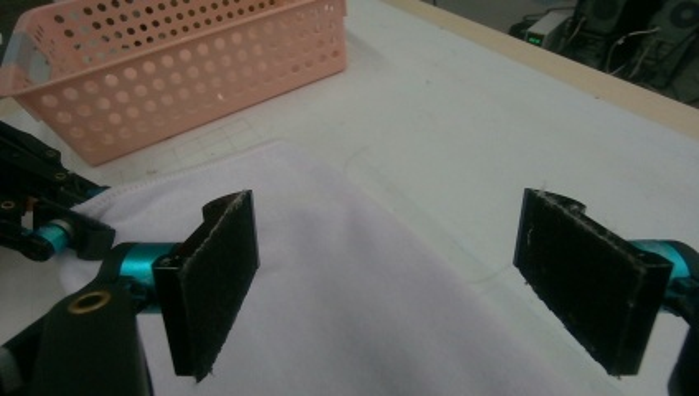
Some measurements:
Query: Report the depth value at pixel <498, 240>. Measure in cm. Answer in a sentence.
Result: The range from the camera to pixel <498, 240> is 22.7cm.
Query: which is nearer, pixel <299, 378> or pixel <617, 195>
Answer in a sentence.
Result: Comparing pixel <299, 378> and pixel <617, 195>, the smaller distance from the camera belongs to pixel <299, 378>.
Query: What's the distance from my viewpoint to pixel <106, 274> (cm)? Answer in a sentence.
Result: In this image, the depth of pixel <106, 274> is roughly 7.4cm.
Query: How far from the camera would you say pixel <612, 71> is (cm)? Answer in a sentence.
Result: Measured from the camera, pixel <612, 71> is 135.4cm away.
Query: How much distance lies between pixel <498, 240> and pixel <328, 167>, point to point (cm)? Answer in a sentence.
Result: The straight-line distance between pixel <498, 240> and pixel <328, 167> is 13.7cm.
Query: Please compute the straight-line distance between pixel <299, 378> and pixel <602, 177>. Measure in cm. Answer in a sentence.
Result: Going straight from pixel <299, 378> to pixel <602, 177> covers 24.2cm.
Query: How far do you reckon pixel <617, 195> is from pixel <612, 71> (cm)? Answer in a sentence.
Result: In the real scene, pixel <617, 195> and pixel <612, 71> are separated by 146.4cm, point to point.
